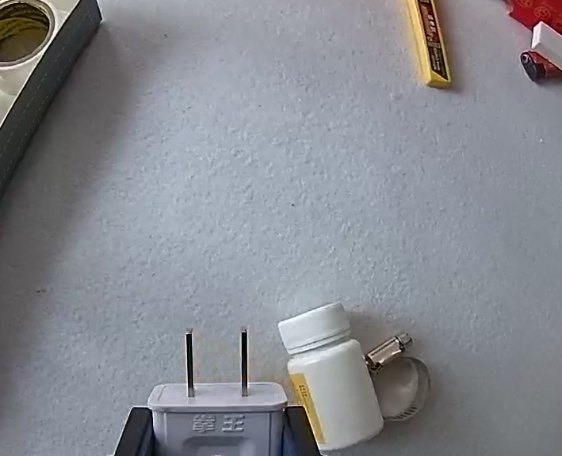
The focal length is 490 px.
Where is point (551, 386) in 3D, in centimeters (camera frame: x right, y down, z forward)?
(16.6, 8.8, 25.2)

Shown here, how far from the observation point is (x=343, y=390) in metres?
0.199

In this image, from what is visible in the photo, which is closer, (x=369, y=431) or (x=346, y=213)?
(x=369, y=431)

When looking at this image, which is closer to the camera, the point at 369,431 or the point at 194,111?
the point at 369,431

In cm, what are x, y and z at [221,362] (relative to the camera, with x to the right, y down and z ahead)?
(-2.8, 6.4, 22.4)

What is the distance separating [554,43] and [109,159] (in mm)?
291

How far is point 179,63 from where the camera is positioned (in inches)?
9.84

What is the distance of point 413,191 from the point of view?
0.258 m

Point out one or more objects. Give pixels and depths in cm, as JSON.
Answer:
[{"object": "yellow blade case", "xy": [424, 19], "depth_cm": 27.4}, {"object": "grey plug", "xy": [218, 444], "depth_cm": 10.1}, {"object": "small battery", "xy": [534, 66], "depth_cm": 28.3}, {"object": "small white bottle", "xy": [329, 381], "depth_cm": 19.9}, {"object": "counter", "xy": [293, 165], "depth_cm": 24.9}]

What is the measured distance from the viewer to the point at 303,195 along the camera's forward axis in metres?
0.246

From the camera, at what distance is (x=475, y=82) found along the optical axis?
11.06 inches

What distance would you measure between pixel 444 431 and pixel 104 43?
280 mm

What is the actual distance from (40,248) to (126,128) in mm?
75

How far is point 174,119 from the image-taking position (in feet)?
0.797

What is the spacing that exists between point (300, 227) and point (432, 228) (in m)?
0.073

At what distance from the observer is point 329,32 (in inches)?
10.61

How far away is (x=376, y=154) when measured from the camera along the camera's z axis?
0.849ft

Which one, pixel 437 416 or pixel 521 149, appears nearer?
pixel 437 416
